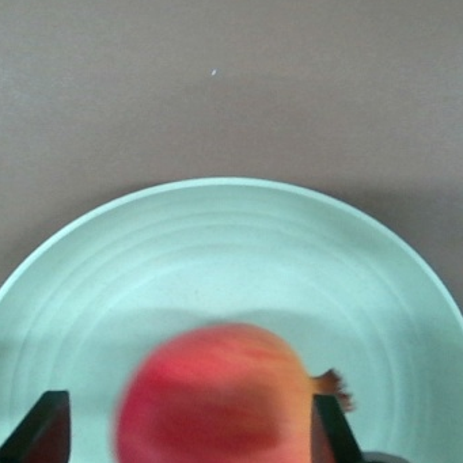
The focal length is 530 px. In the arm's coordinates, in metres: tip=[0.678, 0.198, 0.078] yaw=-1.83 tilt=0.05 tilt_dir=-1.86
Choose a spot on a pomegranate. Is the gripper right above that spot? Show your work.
Pomegranate: at (215, 410)
Going straight down, the gripper lands at: (194, 413)
Gap right in the image ~ 0.007 m
Gap up in the image ~ 0.003 m
Image right, in the arm's axes = (cos(yaw), sin(yaw)) = (cos(-1.83), sin(-1.83)) = (-0.256, -0.967)
Image up, in the arm's axes = (-sin(yaw), cos(yaw)) = (0.967, -0.256)
Move = gap right * image right + gap up * image up = 0.007 * (-0.256, -0.967) + 0.003 * (0.967, -0.256) = (0.001, -0.008) m
Target = tip + move = (0.678, 0.198) + (0.001, -0.008) = (0.679, 0.190) m
Length of the move = sqrt(0.001**2 + (-0.008)**2) = 0.008 m
Lined up (within 0.02 m)? 0.008 < 0.02, so yes
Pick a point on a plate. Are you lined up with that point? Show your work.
Plate: at (169, 260)
Going straight down, the gripper lands at: (194, 413)
Gap right in the image ~ -0.010 m
Gap up in the image ~ 0.036 m
Image right, in the arm's axes = (cos(yaw), sin(yaw)) = (cos(-1.83), sin(-1.83)) = (-0.256, -0.967)
Image up, in the arm's axes = (-sin(yaw), cos(yaw)) = (0.967, -0.256)
Move = gap right * image right + gap up * image up = -0.010 * (-0.256, -0.967) + 0.036 * (0.967, -0.256) = (0.037, 0.000) m
Target = tip + move = (0.678, 0.198) + (0.037, 0.000) = (0.715, 0.198) m
Length of the move = sqrt(0.037**2 + 0.000**2) = 0.037 m
Lined up (within 0.02 m)? 0.037 >= 0.02, so no
